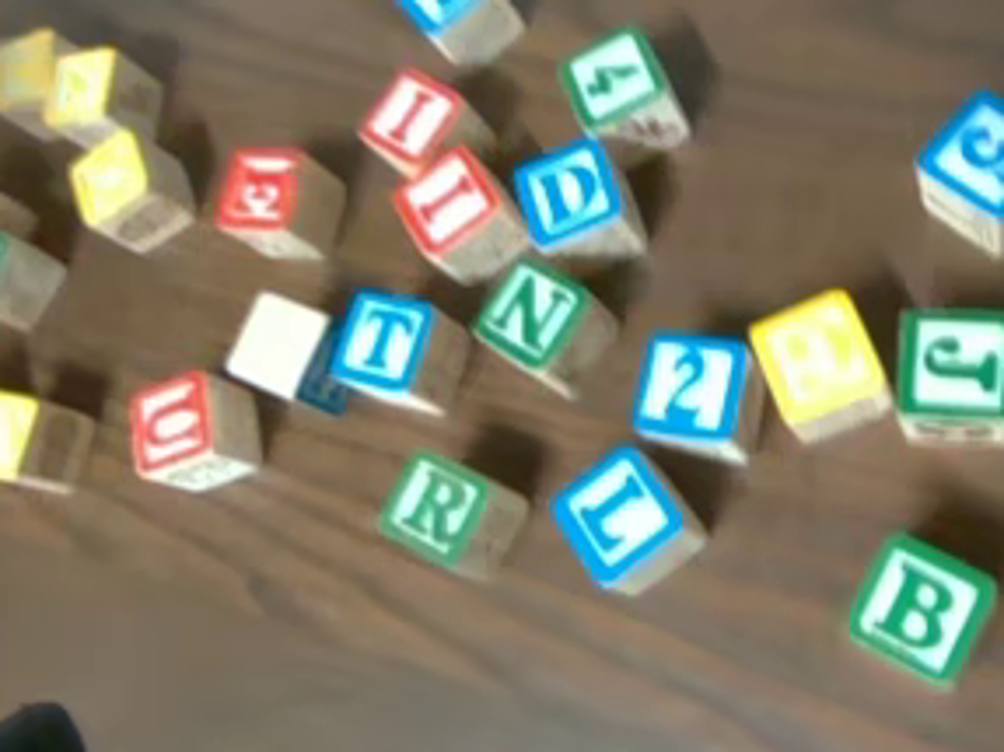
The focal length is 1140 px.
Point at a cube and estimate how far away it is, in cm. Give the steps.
Position in the image: (453, 515)
Endpoints: (398, 490), (507, 545)
Apparent size = sqrt((507 - 398)^2 + (545 - 490)^2) = 122 px
Actual size ≈ 3.8 cm
Distance from the camera = focal length * actual size / apparent size = 1140 * 3.8 / 122 = 35.5 cm
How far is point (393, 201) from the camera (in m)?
0.42
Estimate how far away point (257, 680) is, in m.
0.38
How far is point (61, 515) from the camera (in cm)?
42.6
